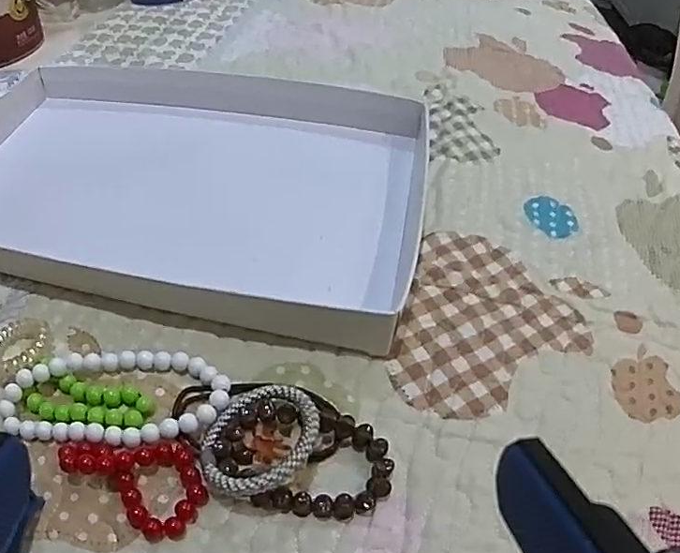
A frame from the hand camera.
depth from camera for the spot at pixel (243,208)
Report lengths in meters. 0.363 m
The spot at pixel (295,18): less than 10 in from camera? no
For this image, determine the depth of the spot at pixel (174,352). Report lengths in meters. 0.281 m
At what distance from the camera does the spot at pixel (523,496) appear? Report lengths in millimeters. 103 mm
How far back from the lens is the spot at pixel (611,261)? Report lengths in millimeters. 358 mm
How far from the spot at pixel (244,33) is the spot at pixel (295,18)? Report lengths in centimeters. 6.8 cm
